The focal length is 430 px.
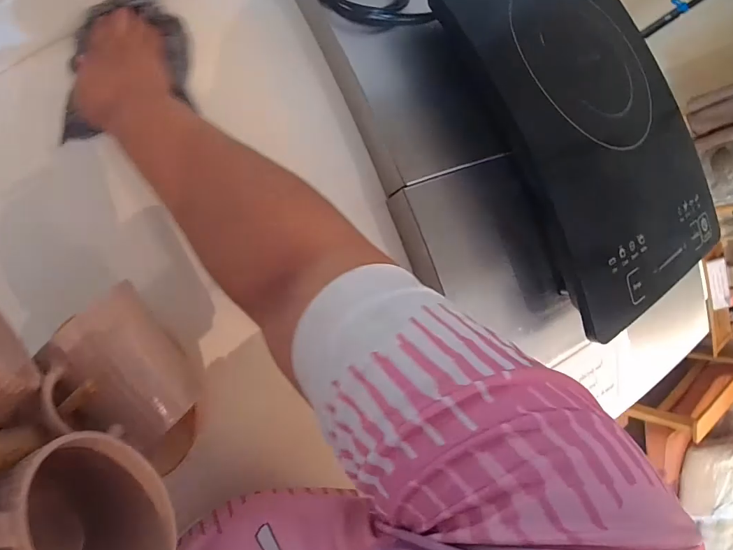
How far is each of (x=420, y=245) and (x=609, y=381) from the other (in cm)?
25.9

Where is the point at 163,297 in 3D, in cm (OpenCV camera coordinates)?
(-17.2, 1.8, 33.7)

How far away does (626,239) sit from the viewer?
33.4 centimetres

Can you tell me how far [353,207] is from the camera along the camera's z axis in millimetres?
392

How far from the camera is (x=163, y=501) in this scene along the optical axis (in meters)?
0.180

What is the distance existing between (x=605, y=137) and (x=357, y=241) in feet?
0.839

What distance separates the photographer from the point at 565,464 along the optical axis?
13.2cm

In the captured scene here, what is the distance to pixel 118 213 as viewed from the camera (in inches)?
12.88

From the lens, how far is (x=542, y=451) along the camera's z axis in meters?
0.139

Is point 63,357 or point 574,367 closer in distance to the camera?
point 63,357

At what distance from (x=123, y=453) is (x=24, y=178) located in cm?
30.2

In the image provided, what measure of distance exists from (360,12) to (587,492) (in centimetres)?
39.8

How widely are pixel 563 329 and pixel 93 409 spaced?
407 millimetres

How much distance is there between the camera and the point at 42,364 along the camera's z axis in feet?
0.638

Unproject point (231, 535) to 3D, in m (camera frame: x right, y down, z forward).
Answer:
(-0.074, 0.153, 0.209)

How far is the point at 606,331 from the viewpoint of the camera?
326mm

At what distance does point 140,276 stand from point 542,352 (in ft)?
1.252

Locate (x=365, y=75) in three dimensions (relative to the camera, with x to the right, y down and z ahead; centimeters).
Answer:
(0.4, -17.5, 35.1)

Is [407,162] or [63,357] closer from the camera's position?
[63,357]

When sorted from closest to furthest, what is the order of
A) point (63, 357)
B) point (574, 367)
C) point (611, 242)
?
point (63, 357)
point (611, 242)
point (574, 367)

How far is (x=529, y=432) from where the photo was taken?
146mm

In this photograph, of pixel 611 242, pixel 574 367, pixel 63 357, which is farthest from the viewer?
pixel 574 367

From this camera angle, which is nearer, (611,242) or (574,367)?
(611,242)
